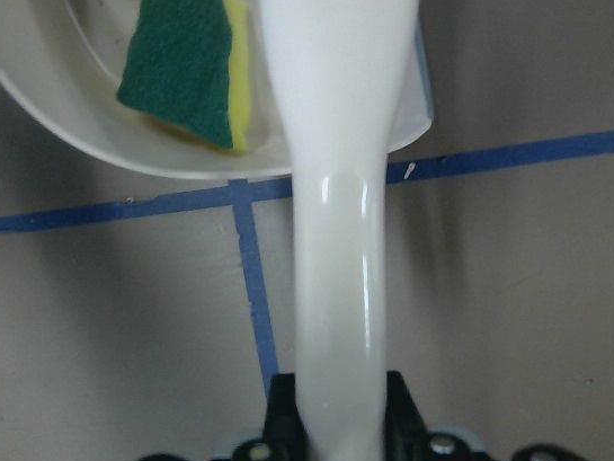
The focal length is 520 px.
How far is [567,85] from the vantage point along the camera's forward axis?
0.229m

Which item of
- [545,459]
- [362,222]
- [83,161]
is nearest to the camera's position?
[545,459]

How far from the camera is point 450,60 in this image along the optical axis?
0.231m

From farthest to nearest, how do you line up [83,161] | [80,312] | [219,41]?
[80,312] → [83,161] → [219,41]

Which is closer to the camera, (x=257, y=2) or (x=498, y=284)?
(x=257, y=2)

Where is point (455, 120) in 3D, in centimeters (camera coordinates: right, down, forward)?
(6.7, -5.0, 23.8)

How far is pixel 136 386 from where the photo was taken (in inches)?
11.46

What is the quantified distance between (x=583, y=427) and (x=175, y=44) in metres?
0.271

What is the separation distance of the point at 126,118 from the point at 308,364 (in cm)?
15.6

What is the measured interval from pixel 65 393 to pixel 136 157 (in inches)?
6.49

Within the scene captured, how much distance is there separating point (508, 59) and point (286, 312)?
6.26 inches

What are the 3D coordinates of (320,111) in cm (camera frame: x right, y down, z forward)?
(0.3, -2.9, 12.6)

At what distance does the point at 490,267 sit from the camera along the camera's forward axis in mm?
254

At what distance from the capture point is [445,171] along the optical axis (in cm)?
24.4

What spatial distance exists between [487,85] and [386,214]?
0.241 ft

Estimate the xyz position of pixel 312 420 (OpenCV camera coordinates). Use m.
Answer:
(0.001, 0.047, 0.132)

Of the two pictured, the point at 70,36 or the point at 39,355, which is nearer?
the point at 70,36

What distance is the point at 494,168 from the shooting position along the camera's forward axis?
0.793ft

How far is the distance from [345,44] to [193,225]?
0.160 metres

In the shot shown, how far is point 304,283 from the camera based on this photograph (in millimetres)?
132

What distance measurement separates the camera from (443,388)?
0.274 m

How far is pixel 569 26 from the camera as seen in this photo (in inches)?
8.78

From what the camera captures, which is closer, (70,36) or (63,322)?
(70,36)
